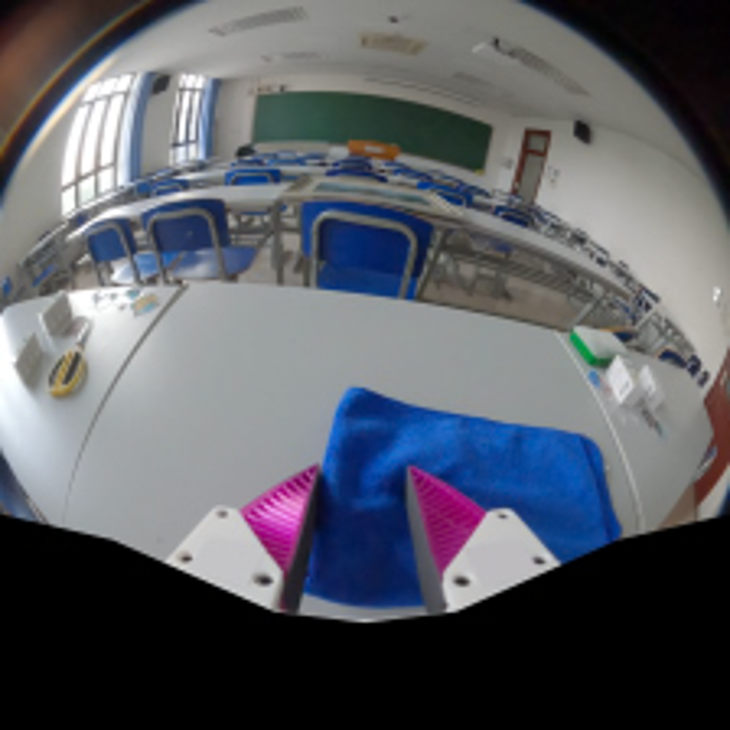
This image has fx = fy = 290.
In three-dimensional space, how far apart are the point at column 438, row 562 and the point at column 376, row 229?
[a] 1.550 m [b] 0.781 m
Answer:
b
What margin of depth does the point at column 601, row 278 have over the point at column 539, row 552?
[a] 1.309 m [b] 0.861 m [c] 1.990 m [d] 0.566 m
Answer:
b
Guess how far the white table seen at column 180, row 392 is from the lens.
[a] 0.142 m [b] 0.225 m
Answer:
b
